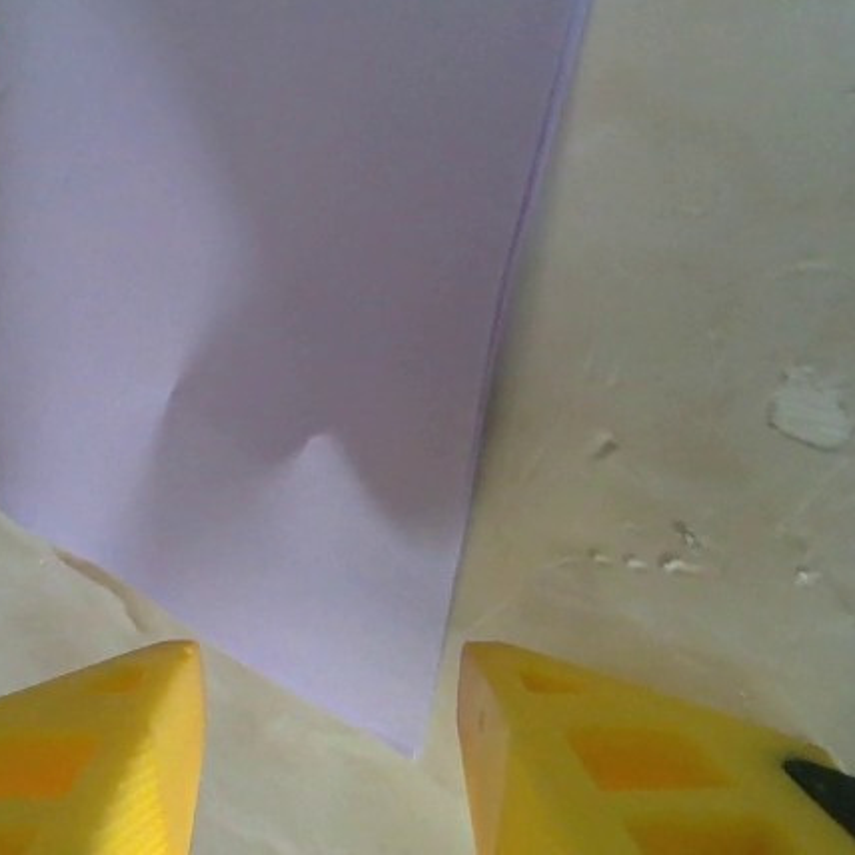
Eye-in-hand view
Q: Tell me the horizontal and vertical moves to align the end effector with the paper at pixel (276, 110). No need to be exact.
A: Left 7 mm, up 60 mm.
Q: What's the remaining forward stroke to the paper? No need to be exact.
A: 38 mm.
